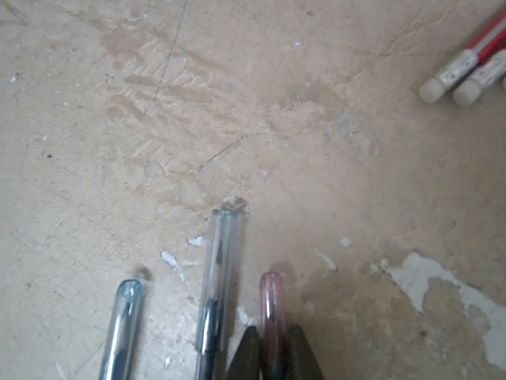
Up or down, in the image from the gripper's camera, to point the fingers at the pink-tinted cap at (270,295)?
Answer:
up
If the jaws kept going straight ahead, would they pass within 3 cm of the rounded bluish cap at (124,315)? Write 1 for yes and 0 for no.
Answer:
0
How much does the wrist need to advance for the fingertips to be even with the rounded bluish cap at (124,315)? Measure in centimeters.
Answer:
0.8
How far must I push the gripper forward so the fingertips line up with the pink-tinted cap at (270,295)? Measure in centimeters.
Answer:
0.8
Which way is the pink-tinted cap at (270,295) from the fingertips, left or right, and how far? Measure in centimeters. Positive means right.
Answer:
-0.1
